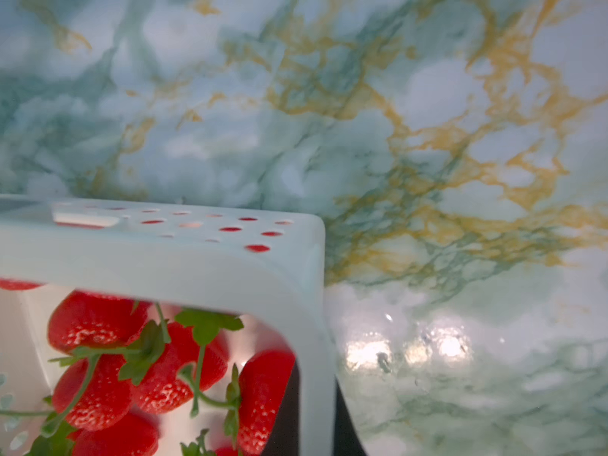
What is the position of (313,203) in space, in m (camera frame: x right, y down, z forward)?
(0.005, -0.011, 0.120)

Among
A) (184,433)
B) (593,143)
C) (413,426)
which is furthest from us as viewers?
(184,433)

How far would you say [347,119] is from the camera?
0.355 feet

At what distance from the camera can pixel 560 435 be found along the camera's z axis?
12.6 cm

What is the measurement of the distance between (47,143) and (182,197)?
3.22 inches

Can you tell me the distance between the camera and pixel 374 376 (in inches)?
5.35

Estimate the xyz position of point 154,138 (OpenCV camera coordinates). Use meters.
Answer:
(-0.075, -0.042, 0.126)

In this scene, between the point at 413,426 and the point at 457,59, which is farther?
the point at 413,426

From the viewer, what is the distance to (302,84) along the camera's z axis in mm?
108

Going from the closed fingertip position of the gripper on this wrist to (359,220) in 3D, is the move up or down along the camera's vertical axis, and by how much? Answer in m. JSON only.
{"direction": "up", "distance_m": 0.052}

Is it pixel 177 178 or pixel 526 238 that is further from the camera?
pixel 177 178

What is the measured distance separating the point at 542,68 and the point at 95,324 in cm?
20.3

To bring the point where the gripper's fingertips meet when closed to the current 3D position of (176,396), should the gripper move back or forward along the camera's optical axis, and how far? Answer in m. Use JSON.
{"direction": "forward", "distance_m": 0.022}

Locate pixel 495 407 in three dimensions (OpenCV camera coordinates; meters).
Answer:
(0.096, 0.084, 0.129)

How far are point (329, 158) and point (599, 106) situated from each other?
0.327 feet

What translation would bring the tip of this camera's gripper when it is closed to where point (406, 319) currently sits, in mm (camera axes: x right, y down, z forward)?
(50, -8, 29)

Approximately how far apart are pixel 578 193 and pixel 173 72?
178mm

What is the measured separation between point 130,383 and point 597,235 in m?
0.212

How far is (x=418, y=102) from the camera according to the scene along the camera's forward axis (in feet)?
0.334

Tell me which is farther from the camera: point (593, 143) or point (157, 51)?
point (157, 51)

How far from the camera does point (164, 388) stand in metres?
0.117

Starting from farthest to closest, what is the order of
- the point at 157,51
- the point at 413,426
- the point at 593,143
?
the point at 413,426
the point at 157,51
the point at 593,143

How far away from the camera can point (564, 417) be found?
124 mm

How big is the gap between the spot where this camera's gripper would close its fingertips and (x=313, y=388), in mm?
40

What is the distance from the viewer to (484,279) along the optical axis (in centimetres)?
11.4

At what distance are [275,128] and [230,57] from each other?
34mm

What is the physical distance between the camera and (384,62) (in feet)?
0.330
